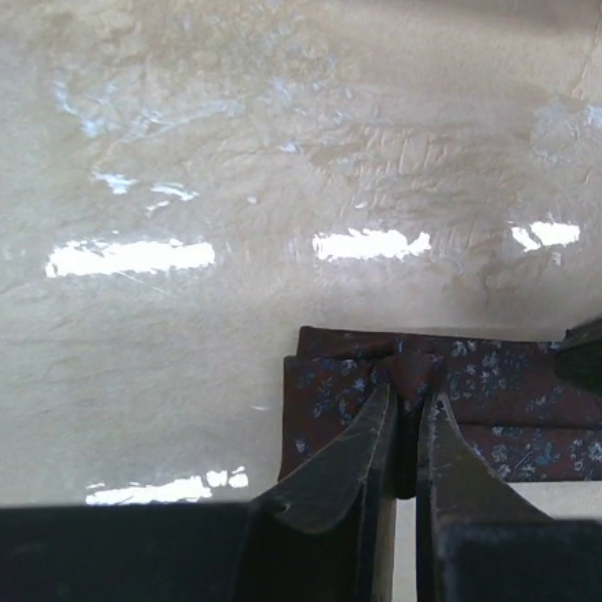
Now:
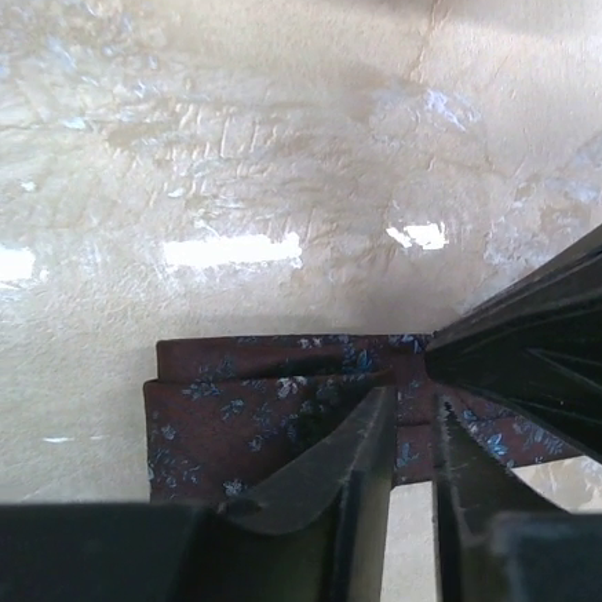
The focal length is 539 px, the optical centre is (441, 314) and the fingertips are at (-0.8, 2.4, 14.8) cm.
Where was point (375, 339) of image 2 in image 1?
[525, 345]
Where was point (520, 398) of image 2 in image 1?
out of view
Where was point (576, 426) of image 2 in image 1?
out of view
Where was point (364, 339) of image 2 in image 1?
[515, 344]
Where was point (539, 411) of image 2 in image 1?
out of view
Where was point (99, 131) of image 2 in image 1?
[305, 153]
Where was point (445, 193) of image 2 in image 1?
[600, 206]
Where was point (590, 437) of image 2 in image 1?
out of view
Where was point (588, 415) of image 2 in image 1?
out of view
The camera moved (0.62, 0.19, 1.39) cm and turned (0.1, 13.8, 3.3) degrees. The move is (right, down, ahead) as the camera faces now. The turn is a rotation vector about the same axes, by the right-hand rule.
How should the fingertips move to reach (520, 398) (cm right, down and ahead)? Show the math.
Match in image 1: out of view, so can't triangulate
Depth ≈ 14.7 cm
Right of the camera = (x - centre x) · depth / focal length = (520 - 441) · 14.7 / 539 = 2.2 cm
Down from the camera = (y - centre y) · depth / focal length = (398 - 314) · 14.7 / 539 = 2.3 cm
From the fingertips = (right, down, depth) - fingertips = (2.2, 2.3, 14.7) - (-0.8, 2.4, 14.8) = (3.0, -0.1, -0.1) cm
Between the fingers? maybe
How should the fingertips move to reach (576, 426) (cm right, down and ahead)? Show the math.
Match in image 1: out of view, so can't triangulate
Depth ≈ 14.1 cm
Right of the camera = (x - centre x) · depth / focal length = (576 - 441) · 14.1 / 539 = 3.5 cm
Down from the camera = (y - centre y) · depth / focal length = (426 - 314) · 14.1 / 539 = 2.9 cm
From the fingertips = (right, down, depth) - fingertips = (3.5, 2.9, 14.1) - (-0.8, 2.4, 14.8) = (4.3, 0.5, -0.7) cm
Between the fingers? maybe
